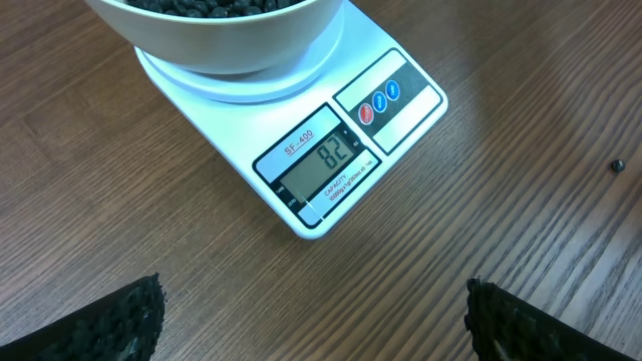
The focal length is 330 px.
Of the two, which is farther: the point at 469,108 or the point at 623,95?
the point at 623,95

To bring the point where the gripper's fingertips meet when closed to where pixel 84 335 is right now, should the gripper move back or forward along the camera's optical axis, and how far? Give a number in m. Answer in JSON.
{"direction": "back", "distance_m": 0.030}

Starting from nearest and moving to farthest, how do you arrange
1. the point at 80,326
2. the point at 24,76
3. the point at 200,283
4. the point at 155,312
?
the point at 80,326, the point at 155,312, the point at 200,283, the point at 24,76

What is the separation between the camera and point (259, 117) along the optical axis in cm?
20.9

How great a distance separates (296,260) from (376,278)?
54 mm

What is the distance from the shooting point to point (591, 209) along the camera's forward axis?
248mm

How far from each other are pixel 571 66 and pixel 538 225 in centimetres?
15.9

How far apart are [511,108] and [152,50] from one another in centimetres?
26.3

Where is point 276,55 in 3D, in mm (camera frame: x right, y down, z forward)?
(-24, -67, 172)

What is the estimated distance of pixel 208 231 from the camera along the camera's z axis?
207 millimetres

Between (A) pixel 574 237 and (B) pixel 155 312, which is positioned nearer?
(B) pixel 155 312

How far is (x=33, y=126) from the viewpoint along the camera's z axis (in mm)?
213

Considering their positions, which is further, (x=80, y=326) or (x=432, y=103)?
(x=432, y=103)

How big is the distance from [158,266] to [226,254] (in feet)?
0.132

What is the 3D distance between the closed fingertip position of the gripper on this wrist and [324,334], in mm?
119

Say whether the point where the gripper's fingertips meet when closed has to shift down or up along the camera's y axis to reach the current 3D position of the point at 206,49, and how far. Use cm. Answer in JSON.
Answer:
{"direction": "up", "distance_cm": 9.5}

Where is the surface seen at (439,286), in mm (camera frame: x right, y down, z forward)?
(79, 70, 216)

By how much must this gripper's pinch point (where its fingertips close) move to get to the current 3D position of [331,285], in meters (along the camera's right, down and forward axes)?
(0.007, 0.032, 0.112)

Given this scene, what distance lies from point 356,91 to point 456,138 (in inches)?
3.51

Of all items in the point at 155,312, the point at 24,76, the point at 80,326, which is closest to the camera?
the point at 80,326

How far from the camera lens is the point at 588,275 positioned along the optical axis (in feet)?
0.760

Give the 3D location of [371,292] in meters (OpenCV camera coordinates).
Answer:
(0.032, 0.071, 0.209)

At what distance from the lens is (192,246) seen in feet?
0.667

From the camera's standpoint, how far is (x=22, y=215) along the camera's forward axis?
0.644 ft

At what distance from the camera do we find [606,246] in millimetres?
240

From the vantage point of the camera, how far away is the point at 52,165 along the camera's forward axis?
207 mm

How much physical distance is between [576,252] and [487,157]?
3.64 inches
